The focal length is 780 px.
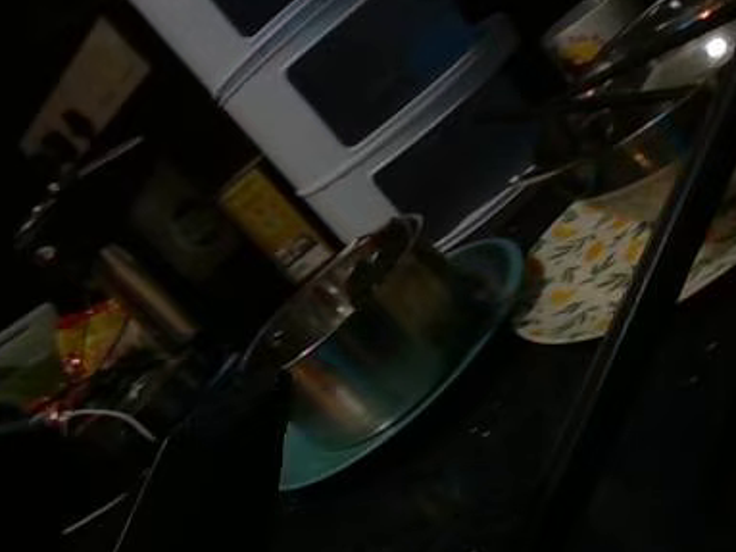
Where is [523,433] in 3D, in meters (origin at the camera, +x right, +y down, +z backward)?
(0.069, 0.069, -0.337)

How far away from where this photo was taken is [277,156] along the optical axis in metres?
0.636

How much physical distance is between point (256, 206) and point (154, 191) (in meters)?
0.110

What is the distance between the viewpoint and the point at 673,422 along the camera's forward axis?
275mm

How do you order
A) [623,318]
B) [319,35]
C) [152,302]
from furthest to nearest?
[152,302], [319,35], [623,318]

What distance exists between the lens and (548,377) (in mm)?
359

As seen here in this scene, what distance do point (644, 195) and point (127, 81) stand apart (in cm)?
77.6

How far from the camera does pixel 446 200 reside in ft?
1.982

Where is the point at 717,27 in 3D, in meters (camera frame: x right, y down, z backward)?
(0.161, -0.115, -0.342)

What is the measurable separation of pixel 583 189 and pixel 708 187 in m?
0.262

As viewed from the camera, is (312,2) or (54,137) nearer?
(312,2)

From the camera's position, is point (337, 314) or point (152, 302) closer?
point (337, 314)

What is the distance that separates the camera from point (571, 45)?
1.927 ft

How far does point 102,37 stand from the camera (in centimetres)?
94.4

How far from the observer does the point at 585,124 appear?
0.418m

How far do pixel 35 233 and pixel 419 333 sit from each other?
0.501 metres

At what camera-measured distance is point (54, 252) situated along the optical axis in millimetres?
795

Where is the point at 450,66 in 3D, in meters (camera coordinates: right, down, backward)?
(0.061, -0.156, -0.574)

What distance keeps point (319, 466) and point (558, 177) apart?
0.685 ft

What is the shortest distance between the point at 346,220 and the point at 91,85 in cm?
53.3

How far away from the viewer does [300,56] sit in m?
0.565

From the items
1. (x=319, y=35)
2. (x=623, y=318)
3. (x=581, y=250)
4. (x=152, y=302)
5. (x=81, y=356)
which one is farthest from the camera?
(x=81, y=356)

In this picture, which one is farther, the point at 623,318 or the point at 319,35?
the point at 319,35
